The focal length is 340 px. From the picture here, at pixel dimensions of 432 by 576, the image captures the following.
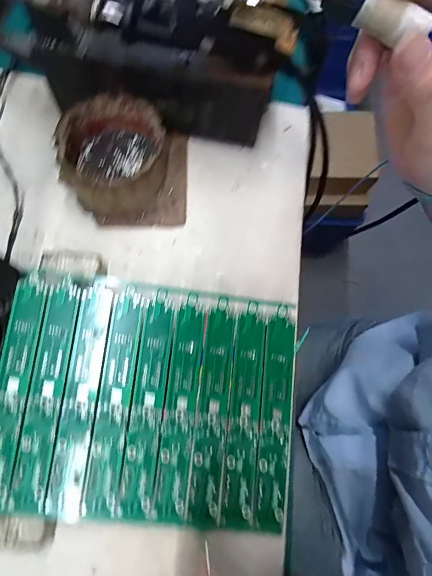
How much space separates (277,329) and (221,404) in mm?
65

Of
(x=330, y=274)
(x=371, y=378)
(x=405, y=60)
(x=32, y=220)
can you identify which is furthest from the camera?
(x=330, y=274)

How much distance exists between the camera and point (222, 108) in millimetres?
270

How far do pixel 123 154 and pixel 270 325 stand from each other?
0.193 metres

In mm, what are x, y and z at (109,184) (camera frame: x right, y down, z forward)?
(-78, -76, 243)

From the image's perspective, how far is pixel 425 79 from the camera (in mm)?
161

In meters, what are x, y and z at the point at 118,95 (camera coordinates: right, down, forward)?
(-0.077, -0.151, 0.262)

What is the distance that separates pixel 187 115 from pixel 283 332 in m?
0.189

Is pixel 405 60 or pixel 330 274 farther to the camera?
pixel 330 274

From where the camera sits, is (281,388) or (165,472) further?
(281,388)

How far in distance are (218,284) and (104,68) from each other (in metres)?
0.183

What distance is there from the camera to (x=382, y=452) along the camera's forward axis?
32.8 cm

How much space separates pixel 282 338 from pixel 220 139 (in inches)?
7.16

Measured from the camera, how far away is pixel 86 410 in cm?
21.1

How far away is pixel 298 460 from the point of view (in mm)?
423

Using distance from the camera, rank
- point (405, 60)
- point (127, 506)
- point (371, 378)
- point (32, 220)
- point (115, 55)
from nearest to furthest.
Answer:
1. point (405, 60)
2. point (127, 506)
3. point (115, 55)
4. point (32, 220)
5. point (371, 378)

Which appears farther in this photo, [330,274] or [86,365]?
[330,274]

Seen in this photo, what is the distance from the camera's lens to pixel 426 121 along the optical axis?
17.7cm

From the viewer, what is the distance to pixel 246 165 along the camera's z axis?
0.305 metres

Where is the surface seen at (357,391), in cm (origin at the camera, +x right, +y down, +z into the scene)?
(14.6, 10.9, 37.3)

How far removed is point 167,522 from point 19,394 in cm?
12.2

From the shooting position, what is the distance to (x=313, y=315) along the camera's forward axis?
973 millimetres

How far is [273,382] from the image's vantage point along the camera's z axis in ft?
0.778
